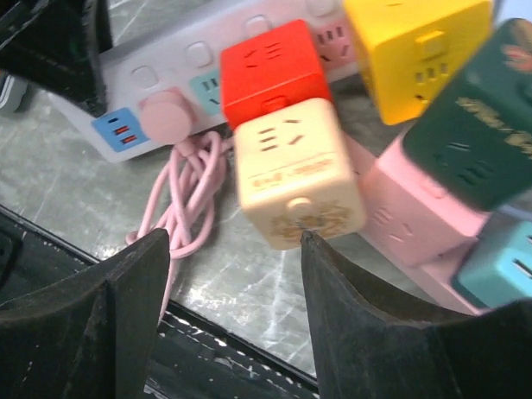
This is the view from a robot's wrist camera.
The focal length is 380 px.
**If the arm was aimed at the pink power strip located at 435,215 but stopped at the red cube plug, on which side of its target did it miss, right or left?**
left

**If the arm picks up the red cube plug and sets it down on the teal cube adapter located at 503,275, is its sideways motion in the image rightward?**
yes

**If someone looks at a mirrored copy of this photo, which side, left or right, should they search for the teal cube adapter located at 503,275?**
left

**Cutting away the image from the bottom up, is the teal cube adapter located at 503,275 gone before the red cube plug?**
yes

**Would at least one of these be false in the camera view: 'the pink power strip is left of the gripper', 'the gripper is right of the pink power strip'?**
yes

